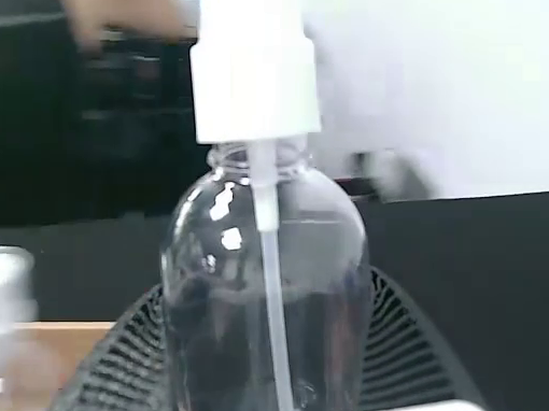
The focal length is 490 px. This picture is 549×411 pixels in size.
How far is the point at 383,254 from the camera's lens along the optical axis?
0.387m

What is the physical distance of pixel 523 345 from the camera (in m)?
0.306

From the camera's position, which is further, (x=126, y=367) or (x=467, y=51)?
(x=467, y=51)

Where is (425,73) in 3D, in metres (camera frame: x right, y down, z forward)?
(0.337, -0.294, 1.073)

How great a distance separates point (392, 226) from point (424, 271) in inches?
2.34

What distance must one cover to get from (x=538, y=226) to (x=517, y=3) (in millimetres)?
494

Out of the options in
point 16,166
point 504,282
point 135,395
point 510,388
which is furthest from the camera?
point 16,166

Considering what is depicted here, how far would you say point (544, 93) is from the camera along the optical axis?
71.9cm

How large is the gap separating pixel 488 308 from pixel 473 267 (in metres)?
0.046

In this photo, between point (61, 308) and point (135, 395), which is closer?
point (135, 395)

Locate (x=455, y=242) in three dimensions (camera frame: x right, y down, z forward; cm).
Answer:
(15.0, 3.1, 40.1)

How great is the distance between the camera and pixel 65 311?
1.133 feet

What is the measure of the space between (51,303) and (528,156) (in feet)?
2.388

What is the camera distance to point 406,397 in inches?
3.39

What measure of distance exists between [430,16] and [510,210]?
0.713 m

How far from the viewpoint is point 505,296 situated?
13.72 inches

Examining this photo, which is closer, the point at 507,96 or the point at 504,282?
the point at 504,282

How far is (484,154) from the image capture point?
35.56 inches

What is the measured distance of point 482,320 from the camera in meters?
0.328

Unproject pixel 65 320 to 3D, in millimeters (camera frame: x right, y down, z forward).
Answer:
(-141, 77, 339)

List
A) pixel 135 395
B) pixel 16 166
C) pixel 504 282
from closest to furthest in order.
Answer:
pixel 135 395, pixel 504 282, pixel 16 166

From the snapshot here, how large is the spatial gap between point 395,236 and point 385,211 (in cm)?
3.7

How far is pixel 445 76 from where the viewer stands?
998 millimetres
